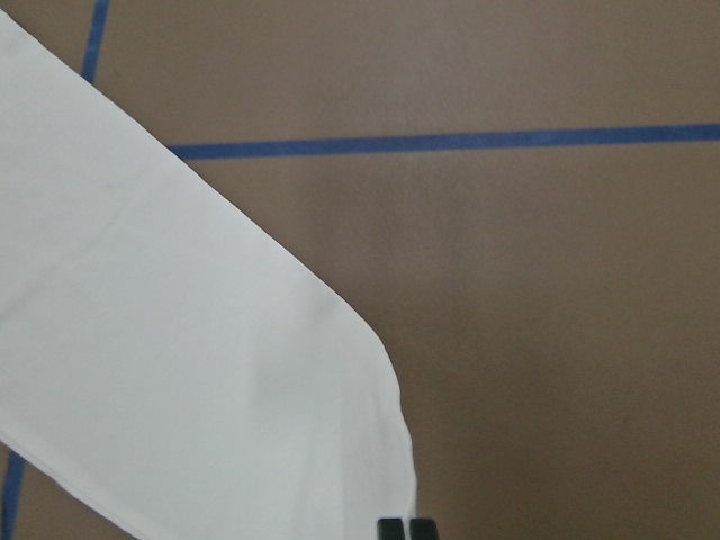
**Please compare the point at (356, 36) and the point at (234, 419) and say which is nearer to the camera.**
the point at (234, 419)

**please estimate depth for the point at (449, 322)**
27.1 centimetres

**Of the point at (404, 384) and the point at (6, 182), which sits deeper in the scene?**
the point at (6, 182)

